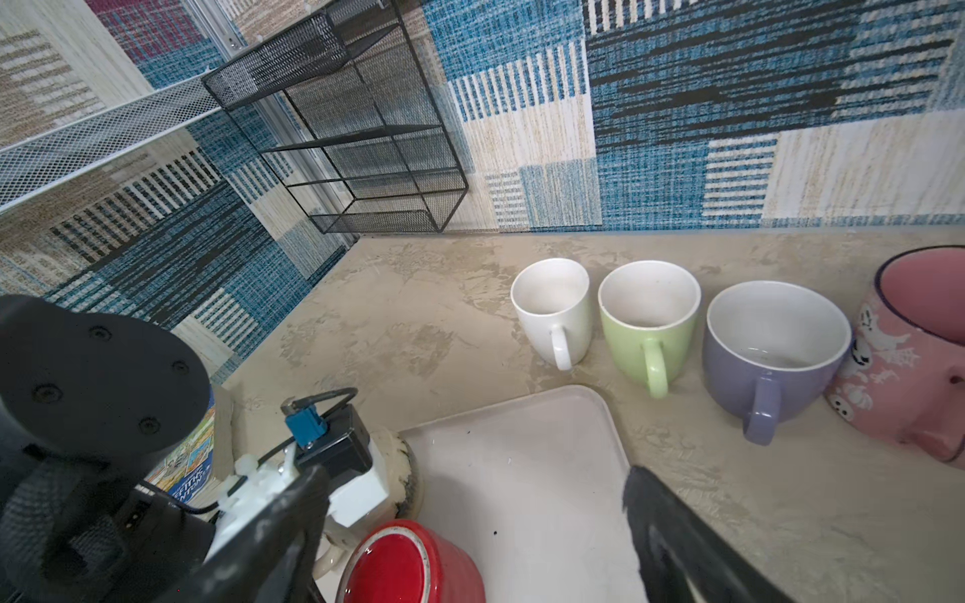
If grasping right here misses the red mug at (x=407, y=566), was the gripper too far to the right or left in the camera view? Right.
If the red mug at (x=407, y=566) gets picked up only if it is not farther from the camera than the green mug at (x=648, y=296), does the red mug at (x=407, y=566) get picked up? Yes.
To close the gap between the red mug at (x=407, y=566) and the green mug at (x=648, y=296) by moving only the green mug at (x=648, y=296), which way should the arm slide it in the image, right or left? Left.
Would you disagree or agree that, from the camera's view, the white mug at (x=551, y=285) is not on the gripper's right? Disagree.
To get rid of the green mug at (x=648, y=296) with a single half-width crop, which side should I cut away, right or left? Right.
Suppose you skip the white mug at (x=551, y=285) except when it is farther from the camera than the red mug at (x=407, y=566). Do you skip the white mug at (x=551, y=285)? No.
